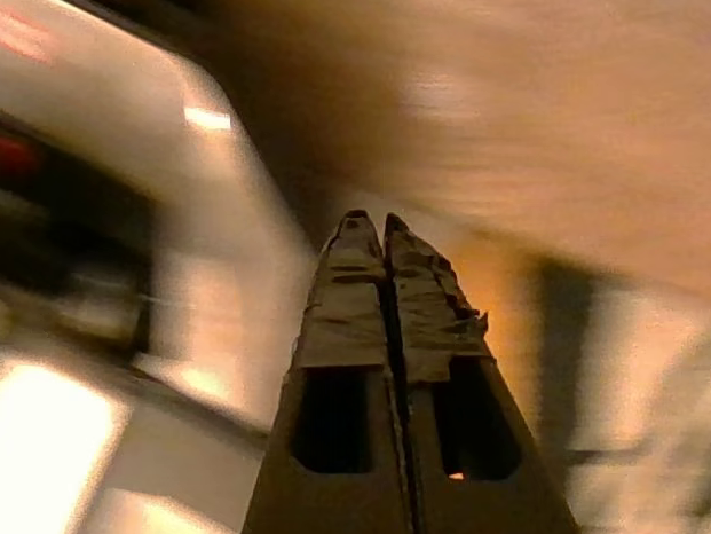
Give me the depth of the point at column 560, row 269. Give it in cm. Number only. 68.7
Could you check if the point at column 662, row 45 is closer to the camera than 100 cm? yes
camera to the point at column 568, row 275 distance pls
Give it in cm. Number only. 68.8
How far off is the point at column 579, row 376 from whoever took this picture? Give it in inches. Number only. 28.4
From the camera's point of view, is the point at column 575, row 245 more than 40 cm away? yes
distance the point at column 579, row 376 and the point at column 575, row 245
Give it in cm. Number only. 13.3
